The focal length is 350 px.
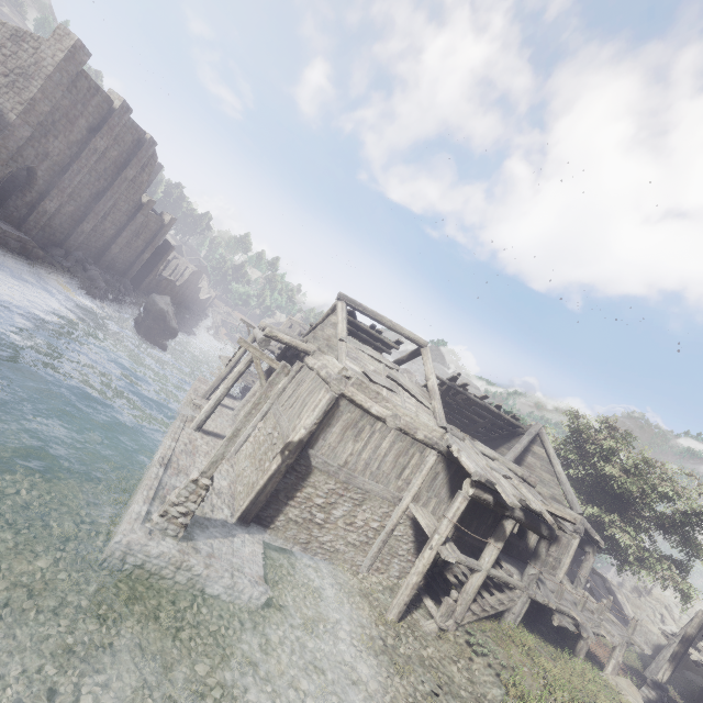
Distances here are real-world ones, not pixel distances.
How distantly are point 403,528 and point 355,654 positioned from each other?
15.7 feet

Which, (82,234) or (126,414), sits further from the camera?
(82,234)

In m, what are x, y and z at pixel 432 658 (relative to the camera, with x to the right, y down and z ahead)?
(2.36, 8.98, 10.28)

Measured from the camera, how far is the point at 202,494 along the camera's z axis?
8.89 meters

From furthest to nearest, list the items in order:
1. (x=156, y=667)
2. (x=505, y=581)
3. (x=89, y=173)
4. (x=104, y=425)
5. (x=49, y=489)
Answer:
(x=89, y=173), (x=104, y=425), (x=505, y=581), (x=49, y=489), (x=156, y=667)

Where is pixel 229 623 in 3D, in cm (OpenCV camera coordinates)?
(-281, 624, 807)

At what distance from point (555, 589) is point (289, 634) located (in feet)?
39.2

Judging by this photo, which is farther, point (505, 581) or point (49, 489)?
point (505, 581)

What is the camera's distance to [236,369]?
15297mm

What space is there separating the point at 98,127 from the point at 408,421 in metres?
31.0

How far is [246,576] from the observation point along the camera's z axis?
358 inches

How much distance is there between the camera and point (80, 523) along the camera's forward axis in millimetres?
8438

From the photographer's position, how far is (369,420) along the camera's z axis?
12383mm

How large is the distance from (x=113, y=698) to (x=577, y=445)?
26.2 meters

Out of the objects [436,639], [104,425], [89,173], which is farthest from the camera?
[89,173]

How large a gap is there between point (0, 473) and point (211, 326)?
211 feet

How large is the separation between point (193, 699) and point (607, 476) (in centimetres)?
2323

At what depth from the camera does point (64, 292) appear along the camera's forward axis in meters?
25.2

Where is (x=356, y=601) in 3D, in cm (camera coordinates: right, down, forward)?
(16, 799, 1124)

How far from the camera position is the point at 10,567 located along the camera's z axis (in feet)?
21.5

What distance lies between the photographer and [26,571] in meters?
6.66

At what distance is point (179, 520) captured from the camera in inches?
344

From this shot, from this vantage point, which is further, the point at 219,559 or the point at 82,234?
the point at 82,234
